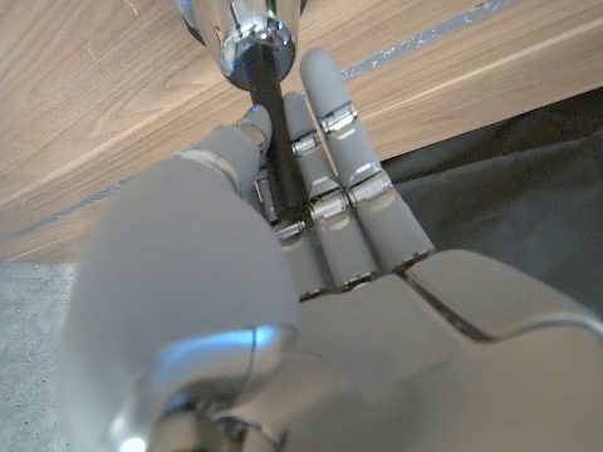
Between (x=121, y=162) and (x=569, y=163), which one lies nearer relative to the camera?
(x=121, y=162)

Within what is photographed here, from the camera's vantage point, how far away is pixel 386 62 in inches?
12.62

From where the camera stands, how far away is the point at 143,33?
222 mm

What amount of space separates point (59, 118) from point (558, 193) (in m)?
0.682

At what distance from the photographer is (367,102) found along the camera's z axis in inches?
14.98

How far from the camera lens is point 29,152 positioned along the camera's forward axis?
1.042ft

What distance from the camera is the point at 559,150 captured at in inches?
18.87

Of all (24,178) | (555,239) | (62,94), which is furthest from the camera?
(555,239)

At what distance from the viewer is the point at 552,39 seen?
0.352m

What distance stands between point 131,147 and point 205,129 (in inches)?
4.03

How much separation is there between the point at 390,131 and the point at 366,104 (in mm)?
97

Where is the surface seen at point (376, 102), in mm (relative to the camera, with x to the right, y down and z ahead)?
(97, -150, 385)

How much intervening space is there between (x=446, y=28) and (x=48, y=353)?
1.084 meters

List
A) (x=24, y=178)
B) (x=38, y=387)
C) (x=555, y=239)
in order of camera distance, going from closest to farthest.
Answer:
(x=24, y=178), (x=555, y=239), (x=38, y=387)

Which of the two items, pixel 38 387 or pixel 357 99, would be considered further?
pixel 38 387

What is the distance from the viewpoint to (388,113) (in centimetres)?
41.8

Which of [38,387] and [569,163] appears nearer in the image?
[569,163]

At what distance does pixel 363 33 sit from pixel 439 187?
13.21 inches

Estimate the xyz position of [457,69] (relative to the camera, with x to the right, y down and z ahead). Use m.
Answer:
(0.187, -0.173, 0.362)

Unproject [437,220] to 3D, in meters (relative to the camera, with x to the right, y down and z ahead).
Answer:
(0.239, -0.008, 0.521)

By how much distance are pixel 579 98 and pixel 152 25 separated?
0.629m

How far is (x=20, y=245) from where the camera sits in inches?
23.35

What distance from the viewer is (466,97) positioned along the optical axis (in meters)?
0.424
